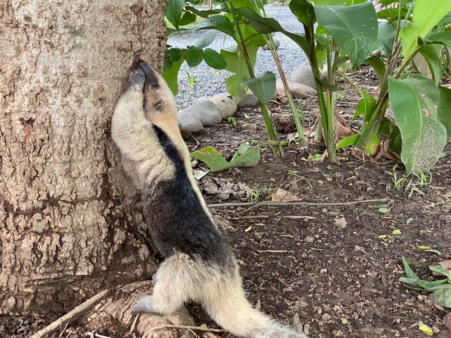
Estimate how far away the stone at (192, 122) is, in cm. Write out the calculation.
Opposite edges: (178, 124), (202, 124)
Actual span ~ 31.6 cm
Apparent span = 202 - 178 = 24 px
Focal length ~ 390 px
Distance from the camera = focal length * actual span / apparent span = 390 * 31.6 / 24 = 513.5 cm
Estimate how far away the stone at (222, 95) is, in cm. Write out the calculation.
Opposite edges: (212, 95), (231, 97)
Actual span ~ 30.5 cm
Apparent span = sqrt((231 - 212)**2 + (97 - 95)**2) = 19 px
Distance from the camera = focal length * actual span / apparent span = 390 * 30.5 / 19 = 626.1 cm
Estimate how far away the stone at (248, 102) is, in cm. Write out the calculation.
Opposite edges: (237, 104), (258, 102)
Actual span ~ 34.6 cm
Apparent span = sqrt((258 - 237)**2 + (104 - 102)**2) = 21 px
Distance from the camera = focal length * actual span / apparent span = 390 * 34.6 / 21 = 642.6 cm
